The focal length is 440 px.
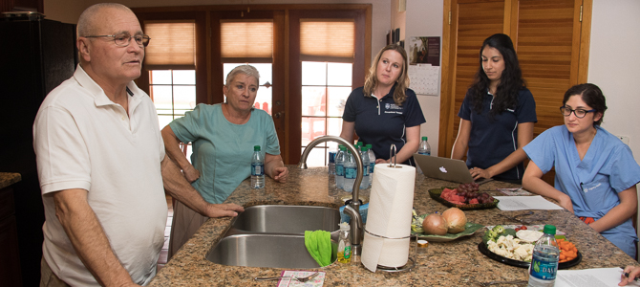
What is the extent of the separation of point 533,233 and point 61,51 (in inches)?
110

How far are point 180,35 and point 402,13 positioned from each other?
2568 millimetres

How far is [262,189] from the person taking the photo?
2109mm

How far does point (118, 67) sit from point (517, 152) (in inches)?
82.1

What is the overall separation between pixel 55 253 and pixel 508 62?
236cm

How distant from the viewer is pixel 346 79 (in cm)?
482

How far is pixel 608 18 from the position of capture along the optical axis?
2.89 m

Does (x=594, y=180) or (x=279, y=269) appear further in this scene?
(x=594, y=180)

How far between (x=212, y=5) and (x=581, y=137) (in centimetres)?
396

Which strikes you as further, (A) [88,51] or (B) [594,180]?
(B) [594,180]

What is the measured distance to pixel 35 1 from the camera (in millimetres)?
3625

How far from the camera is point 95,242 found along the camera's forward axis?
1.20 metres

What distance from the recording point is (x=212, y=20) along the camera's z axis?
15.9 ft

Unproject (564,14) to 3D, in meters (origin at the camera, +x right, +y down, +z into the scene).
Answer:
(1.69, -0.89, 3.03)

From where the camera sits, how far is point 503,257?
50.8 inches

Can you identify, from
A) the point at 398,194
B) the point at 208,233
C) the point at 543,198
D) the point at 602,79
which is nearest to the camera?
the point at 398,194

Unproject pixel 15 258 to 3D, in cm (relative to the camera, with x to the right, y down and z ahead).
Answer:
(-169, 64, 243)

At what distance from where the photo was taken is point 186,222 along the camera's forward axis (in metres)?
2.34

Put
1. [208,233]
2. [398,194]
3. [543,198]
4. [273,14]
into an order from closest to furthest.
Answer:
[398,194] < [208,233] < [543,198] < [273,14]

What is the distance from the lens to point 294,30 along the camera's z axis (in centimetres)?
475

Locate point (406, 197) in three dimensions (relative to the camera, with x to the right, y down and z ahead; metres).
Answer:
(0.23, 0.14, 1.17)

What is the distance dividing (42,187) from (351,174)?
1233 mm

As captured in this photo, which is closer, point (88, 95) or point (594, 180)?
point (88, 95)
